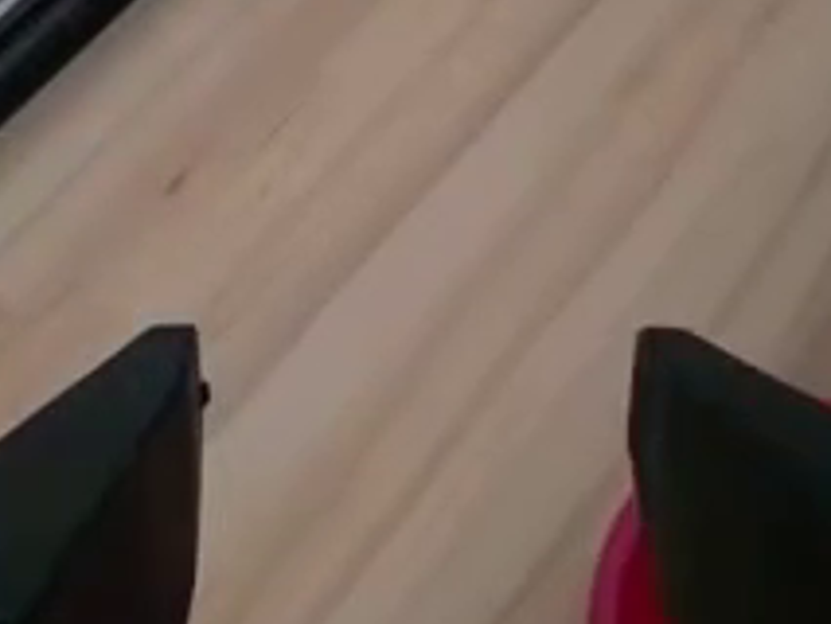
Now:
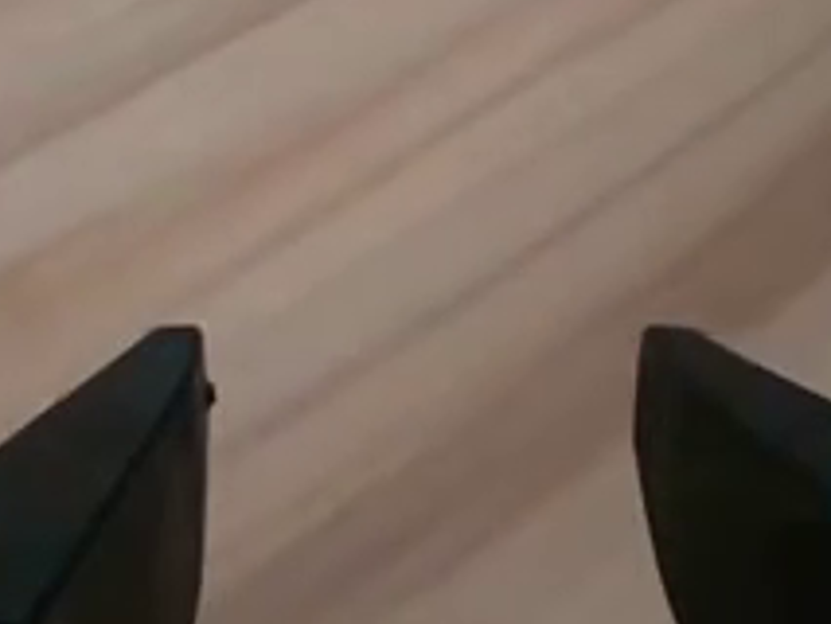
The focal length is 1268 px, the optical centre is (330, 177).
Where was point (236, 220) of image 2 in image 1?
[275, 611]
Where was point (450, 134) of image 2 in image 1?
[451, 449]
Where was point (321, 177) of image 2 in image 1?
[342, 538]
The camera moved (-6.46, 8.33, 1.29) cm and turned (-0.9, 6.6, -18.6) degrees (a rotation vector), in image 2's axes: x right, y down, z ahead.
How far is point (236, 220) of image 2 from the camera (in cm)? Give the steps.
Match in image 1: (275, 611)
Lens distortion: small
Corrected for the turn = (275, 611) rotated by (0.9, -6.6, 18.6) degrees = (-5, 532)
Parallax in y = 532 - 220 = 312 px
Pixels from centre = 532 - 177 = 355 px
Depth = (focal length * move down - pixels from centre * move ahead) / parallax = (1268 * 8.33 - 355 * 1.29) / 312 = (10562.44 - 457.95) / 312 = 10104.49 / 312 = 32.4 cm
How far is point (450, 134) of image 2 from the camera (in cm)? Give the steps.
Match in image 1: (451, 449)
Lens distortion: small
Corrected for the turn = (451, 449) rotated by (0.9, -6.6, 18.6) degrees = (218, 429)
Parallax in y = 429 - 134 = 295 px
Pixels from centre = 429 - 177 = 252 px
Depth = (focal length * move down - pixels from centre * move ahead) / parallax = (1268 * 8.33 - 252 * 1.29) / 295 = (10562.44 - 325.08) / 295 = 10237.36 / 295 = 34.7 cm
